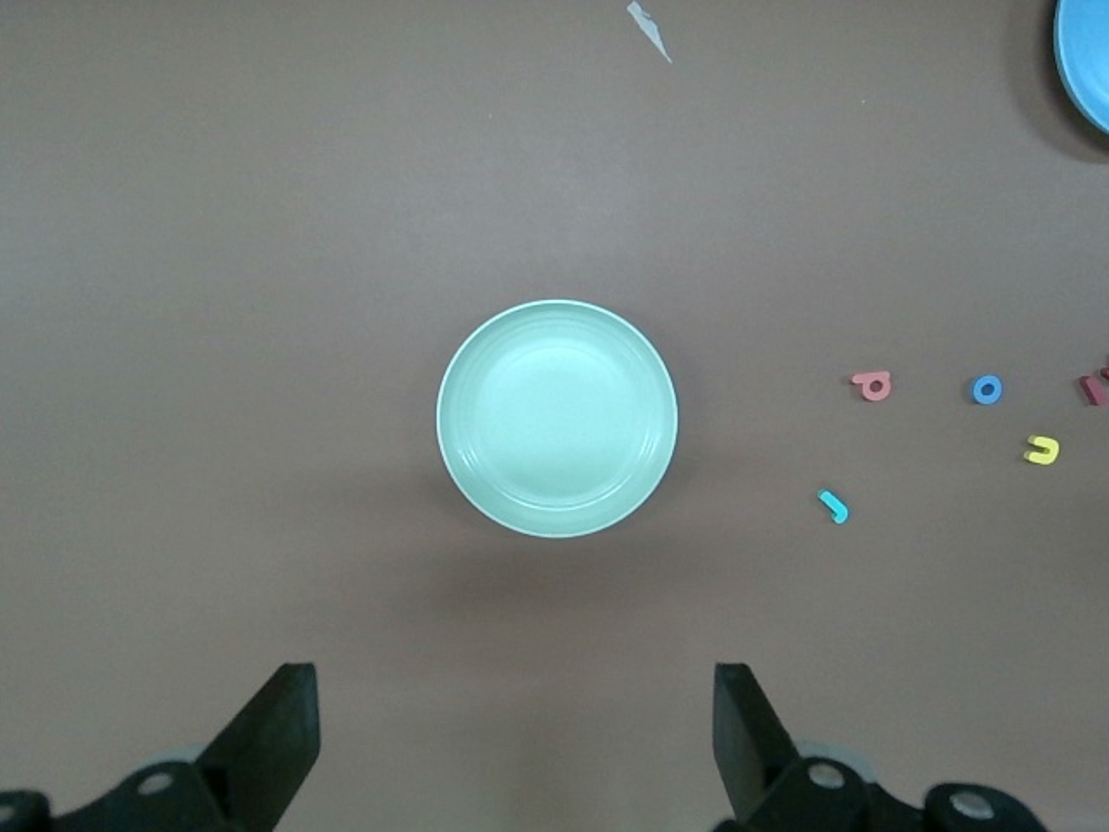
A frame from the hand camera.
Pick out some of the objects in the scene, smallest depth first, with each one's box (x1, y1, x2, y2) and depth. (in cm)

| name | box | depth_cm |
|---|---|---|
| mint green plate | [437, 300, 678, 537] | 57.3 |
| pink letter | [851, 371, 892, 402] | 57.6 |

